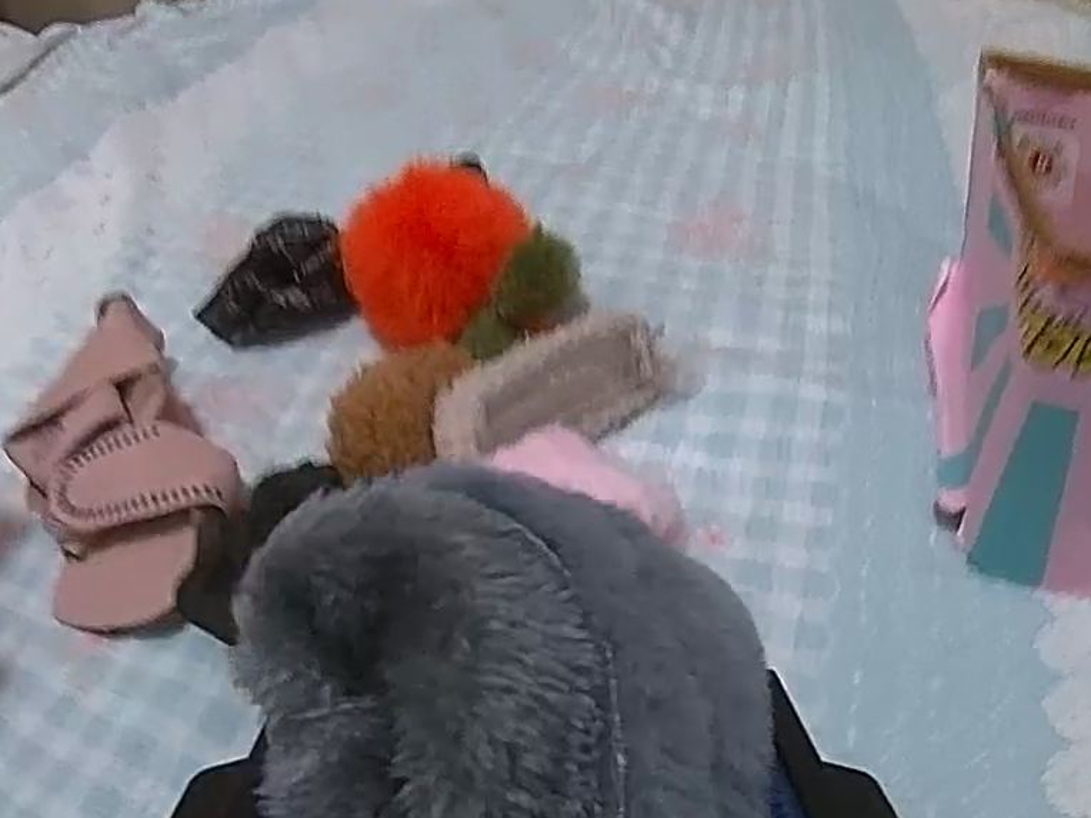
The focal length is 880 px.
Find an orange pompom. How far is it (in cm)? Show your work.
Position in the image: (426, 239)
Endpoints: (367, 322), (480, 175)
Span in pixels = √((480 - 367)² + (322 - 175)²) = 185 px
Real span ≈ 6.7 cm
Depth = focal length × real span / span in pixels = 880 × 6.7 / 185 = 31.9 cm
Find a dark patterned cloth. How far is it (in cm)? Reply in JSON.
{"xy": [283, 290], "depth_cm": 33.5}
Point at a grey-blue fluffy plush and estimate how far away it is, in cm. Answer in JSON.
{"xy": [513, 703], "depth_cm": 8.4}
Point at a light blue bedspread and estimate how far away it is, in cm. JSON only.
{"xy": [823, 180], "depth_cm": 40.9}
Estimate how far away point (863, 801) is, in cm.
8.4
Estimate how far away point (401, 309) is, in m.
0.30
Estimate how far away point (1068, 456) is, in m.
0.19
